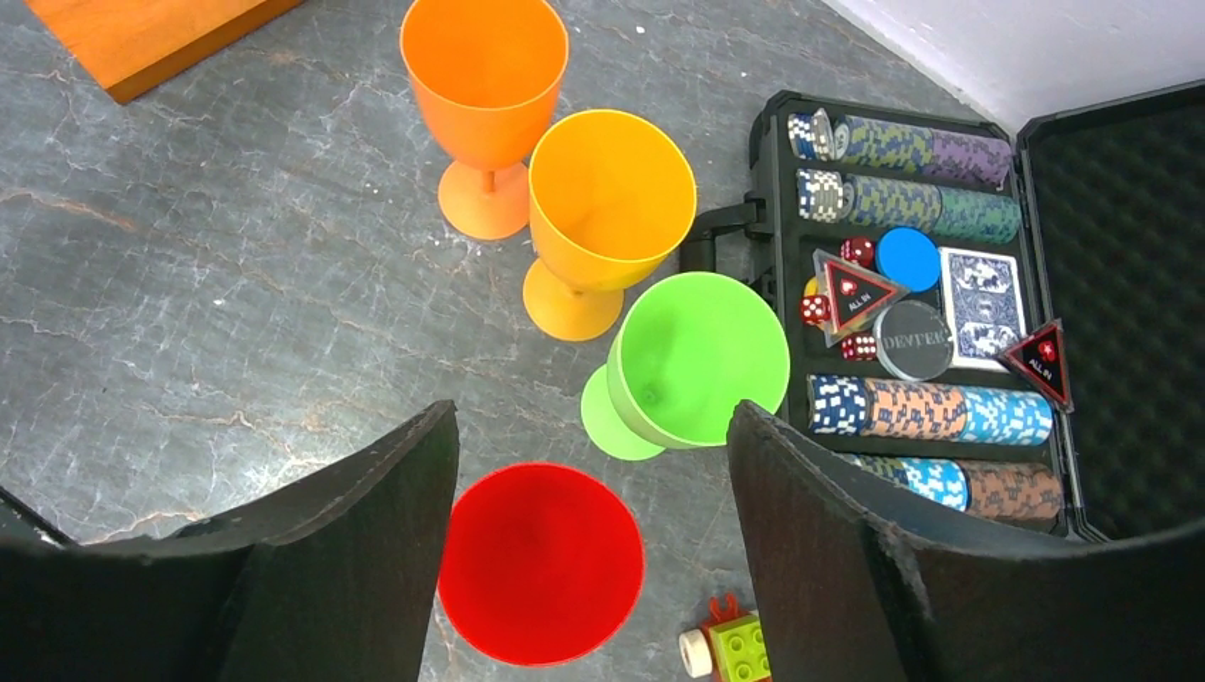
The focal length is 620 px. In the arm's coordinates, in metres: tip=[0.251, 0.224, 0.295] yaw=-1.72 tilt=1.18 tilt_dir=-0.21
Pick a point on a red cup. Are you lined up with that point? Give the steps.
Red cup: at (542, 574)
Spot straight below the gripper: (552, 461)
Error right in the picture ≈ -0.001 m
Error up in the picture ≈ -0.048 m
Picture right, in the arm's axes = (cos(yaw), sin(yaw)) = (cos(-1.72), sin(-1.72)) = (-0.149, -0.989)
Picture up, in the arm's axes = (-sin(yaw), cos(yaw)) = (0.989, -0.149)
Move = error right · picture right + error up · picture up = -0.001 · (-0.149, -0.989) + (-0.048) · (0.989, -0.149) = (-0.047, 0.008) m
New position = tip + move = (0.251, 0.224) + (-0.047, 0.008) = (0.204, 0.232) m
Distance to move = √((-0.047)² + 0.008²) = 0.048 m
Lined up (within 0.02 m)? 0.048 ≥ 0.02, so no
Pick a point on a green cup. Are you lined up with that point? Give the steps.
Green cup: at (701, 355)
Spot straight below the gripper: (552, 461)
Error right in the picture ≈ 0.084 m
Error up in the picture ≈ 0.064 m
Picture right, in the arm's axes = (cos(yaw), sin(yaw)) = (cos(-1.72), sin(-1.72)) = (-0.149, -0.989)
Picture up, in the arm's axes = (-sin(yaw), cos(yaw)) = (0.989, -0.149)
Move = error right · picture right + error up · picture up = 0.084 · (-0.149, -0.989) + 0.064 · (0.989, -0.149) = (0.051, -0.093) m
New position = tip + move = (0.251, 0.224) + (0.051, -0.093) = (0.302, 0.131) m
Distance to move = √(0.051² + (-0.093)²) = 0.106 m
Lined up (within 0.02 m)? 0.106 ≥ 0.02, so no
